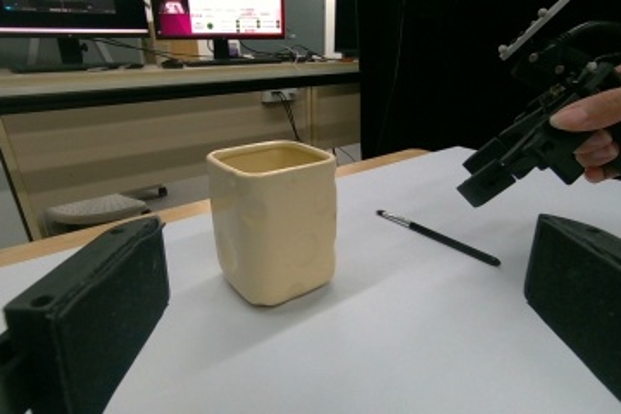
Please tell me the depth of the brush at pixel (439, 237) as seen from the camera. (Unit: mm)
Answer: 380 mm
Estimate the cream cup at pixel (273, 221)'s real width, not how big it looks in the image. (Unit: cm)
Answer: 9.3 cm
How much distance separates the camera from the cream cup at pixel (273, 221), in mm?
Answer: 252 mm
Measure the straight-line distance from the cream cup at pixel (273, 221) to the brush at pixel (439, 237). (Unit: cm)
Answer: 20.4 cm
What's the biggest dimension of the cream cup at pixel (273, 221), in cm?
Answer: 13.4 cm
